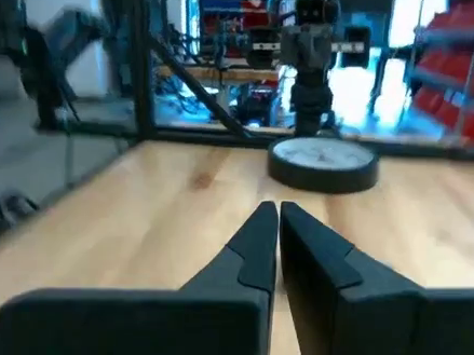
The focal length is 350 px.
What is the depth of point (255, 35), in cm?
55.2
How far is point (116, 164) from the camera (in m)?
0.621
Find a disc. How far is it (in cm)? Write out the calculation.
Pixel: (324, 166)
Endpoints: (268, 158), (378, 171)
Apparent span = √((378 − 268)² + (171 − 158)²) = 111 px
True span ≈ 18.5 cm
Distance = focal length × true span / apparent span = 350 × 18.5 / 111 = 58.3 cm
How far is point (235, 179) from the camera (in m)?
0.577
